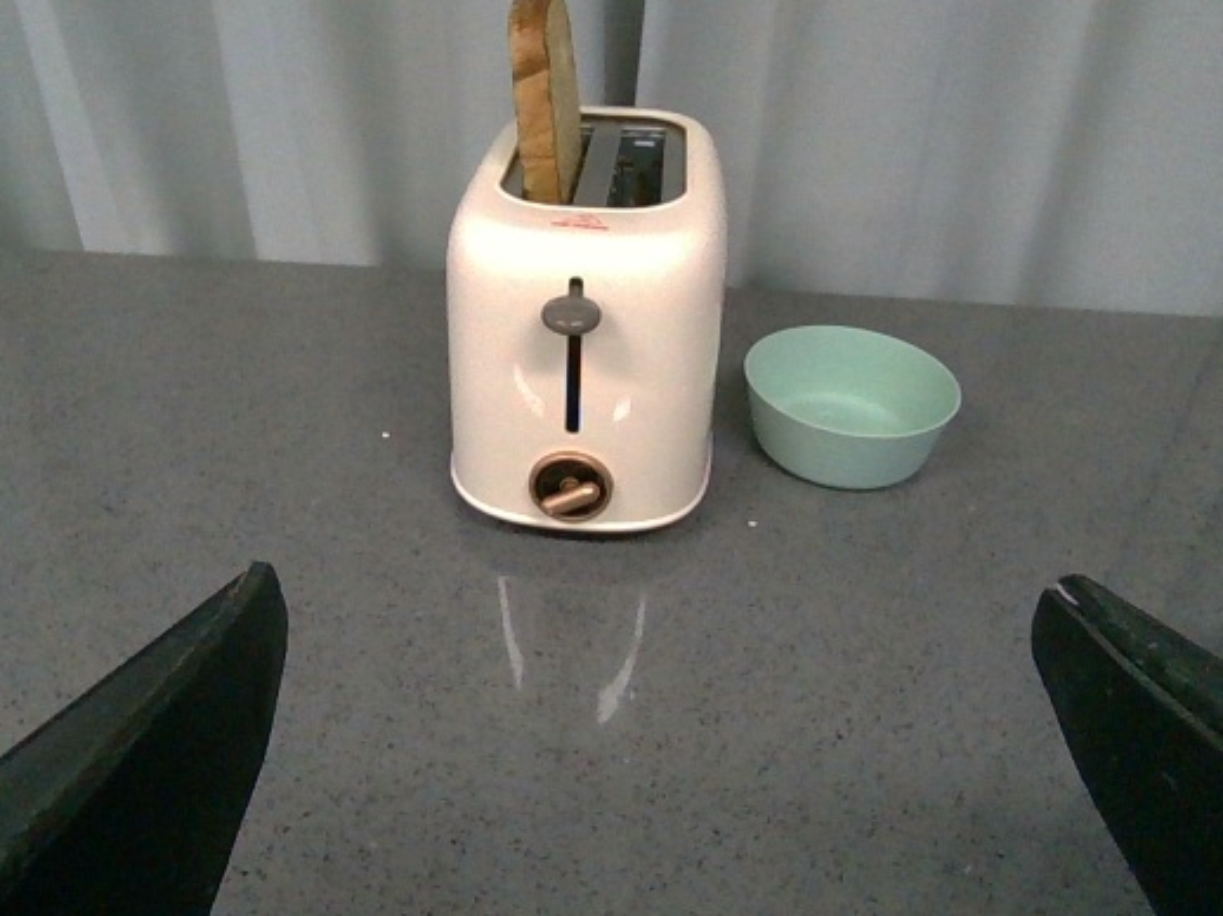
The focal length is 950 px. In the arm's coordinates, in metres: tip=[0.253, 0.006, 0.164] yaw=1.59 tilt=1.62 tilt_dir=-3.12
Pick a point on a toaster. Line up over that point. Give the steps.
Toaster: pixel (586, 298)
Going straight down, the gripper lands: below the image
Error right in the image ≈ 0.003 m
Error up in the image ≈ 0.288 m
Image right, in the arm's axes = (cos(yaw), sin(yaw)) = (cos(1.59), sin(1.59)) = (-0.019, 1.000)
Image up, in the arm's axes = (-sin(yaw), cos(yaw)) = (-1.000, -0.019)
Move = error right · image right + error up · image up = 0.003 · (-0.019, 1.000) + 0.288 · (-1.000, -0.019) = (-0.288, -0.002) m
Target = tip + move = (0.253, 0.006) + (-0.288, -0.002) = (-0.035, 0.004) m
Distance to move = √((-0.288)² + (-0.002)²) = 0.288 m
Lined up to begin with (within 0.02 m)? 0.288 ≥ 0.02, so no
